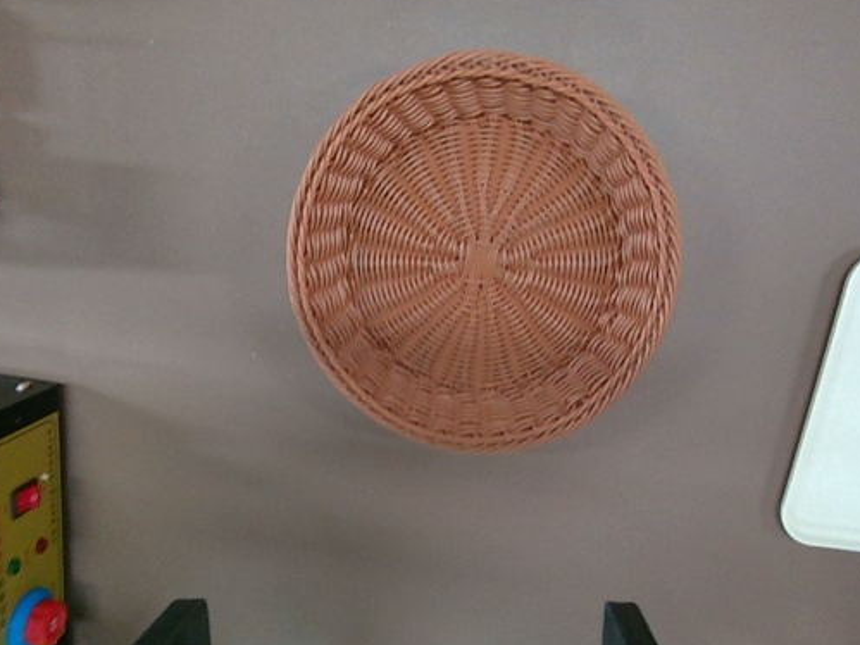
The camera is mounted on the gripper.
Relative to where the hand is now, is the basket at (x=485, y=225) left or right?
Should be right.
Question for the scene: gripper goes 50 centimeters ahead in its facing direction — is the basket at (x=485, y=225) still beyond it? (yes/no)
No.
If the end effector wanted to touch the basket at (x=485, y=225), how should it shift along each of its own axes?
It's 3.3 centimeters right, 12.6 centimeters up and 39.4 centimeters forward in the gripper's frame.
